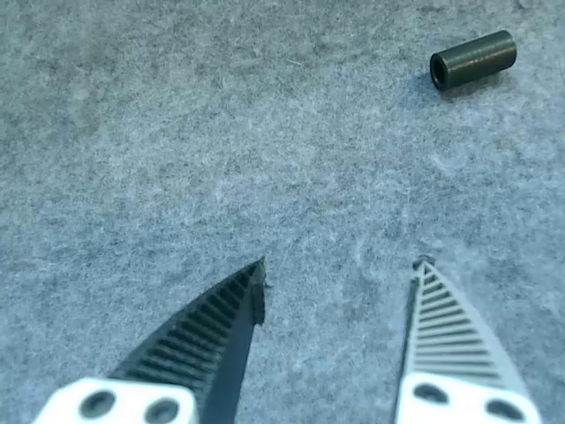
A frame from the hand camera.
The lone sleeve sits 184 mm from the camera.
The span of the lone sleeve from edge to edge is 17 mm.
